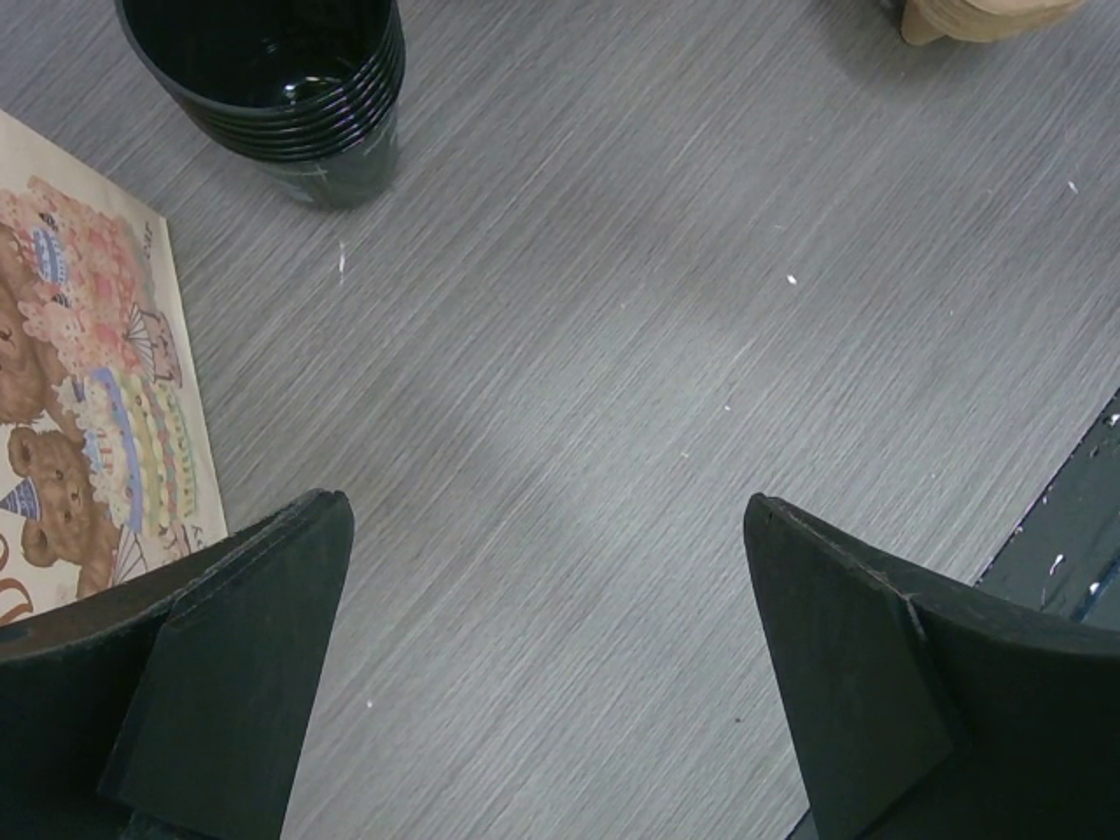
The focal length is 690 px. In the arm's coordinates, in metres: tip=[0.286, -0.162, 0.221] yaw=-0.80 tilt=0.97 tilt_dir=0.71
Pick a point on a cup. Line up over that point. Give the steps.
Cup: at (263, 70)
Spot straight below the gripper: (513, 493)
Gap right in the image: about -0.116 m
Gap up in the image: about 0.189 m
Image right, in the arm's axes = (cos(yaw), sin(yaw)) = (cos(-0.80), sin(-0.80)) = (0.697, -0.717)
Image up, in the arm's axes = (-sin(yaw), cos(yaw)) = (0.717, 0.697)
Move = gap right * image right + gap up * image up = -0.116 * (0.697, -0.717) + 0.189 * (0.717, 0.697) = (0.055, 0.215) m
New position = tip + move = (0.286, -0.162) + (0.055, 0.215) = (0.341, 0.053) m
Length of the move = sqrt(0.055^2 + 0.215^2) = 0.222 m
Lined up to begin with (within 0.02 m)? 0.222 >= 0.02, so no
